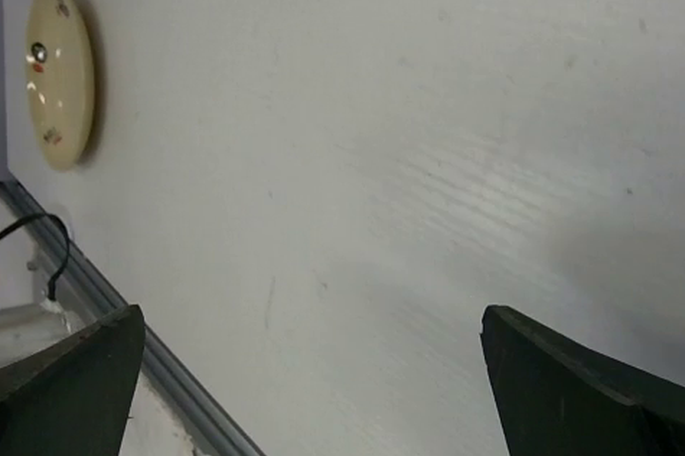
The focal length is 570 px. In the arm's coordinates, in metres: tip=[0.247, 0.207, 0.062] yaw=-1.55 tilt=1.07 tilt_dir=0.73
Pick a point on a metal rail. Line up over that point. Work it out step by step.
Metal rail: at (238, 455)
Where the gripper would land: (472, 282)
Error right in the picture ~ -0.160 m
Error up in the picture ~ -0.128 m
Picture right, in the arm's axes = (cos(yaw), sin(yaw)) = (cos(-1.55), sin(-1.55)) = (0.021, -1.000)
Picture up, in the arm's axes = (-sin(yaw), cos(yaw)) = (1.000, 0.021)
Move = error right * picture right + error up * picture up = -0.160 * (0.021, -1.000) + (-0.128) * (1.000, 0.021) = (-0.131, 0.157) m
Goal = tip + move = (0.247, 0.207) + (-0.131, 0.157) = (0.116, 0.364) m
Length of the move = sqrt((-0.131)**2 + 0.157**2) = 0.204 m
Lined up before the move (within 0.02 m)? 0.204 >= 0.02, so no
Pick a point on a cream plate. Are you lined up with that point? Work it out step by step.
Cream plate: at (58, 54)
Where the gripper would land: (472, 282)
Error right in the picture ~ -0.401 m
Error up in the picture ~ 0.136 m
Picture right, in the arm's axes = (cos(yaw), sin(yaw)) = (cos(-1.55), sin(-1.55)) = (0.021, -1.000)
Picture up, in the arm's axes = (-sin(yaw), cos(yaw)) = (1.000, 0.021)
Move = error right * picture right + error up * picture up = -0.401 * (0.021, -1.000) + 0.136 * (1.000, 0.021) = (0.128, 0.404) m
Goal = tip + move = (0.247, 0.207) + (0.128, 0.404) = (0.375, 0.611) m
Length of the move = sqrt(0.128**2 + 0.404**2) = 0.424 m
Lined up (within 0.02 m)? 0.424 >= 0.02, so no
